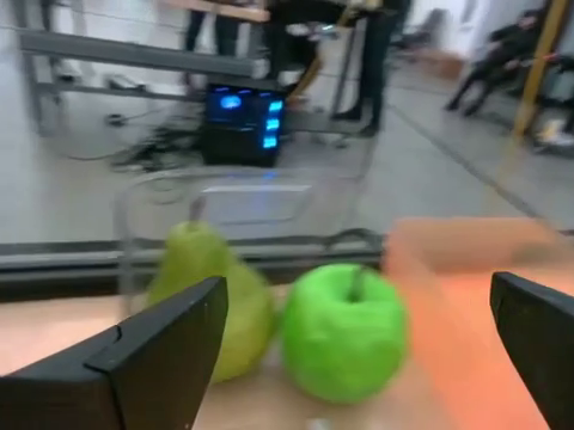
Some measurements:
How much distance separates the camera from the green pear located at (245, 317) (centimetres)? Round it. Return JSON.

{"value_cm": 21}

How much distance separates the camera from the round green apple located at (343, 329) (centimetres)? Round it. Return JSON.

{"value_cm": 20}

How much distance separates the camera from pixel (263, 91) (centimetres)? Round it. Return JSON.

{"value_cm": 226}

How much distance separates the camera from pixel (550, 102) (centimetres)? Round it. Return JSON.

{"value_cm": 393}

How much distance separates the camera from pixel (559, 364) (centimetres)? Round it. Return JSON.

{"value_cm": 7}

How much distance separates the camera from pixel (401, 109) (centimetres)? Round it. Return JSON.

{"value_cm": 418}

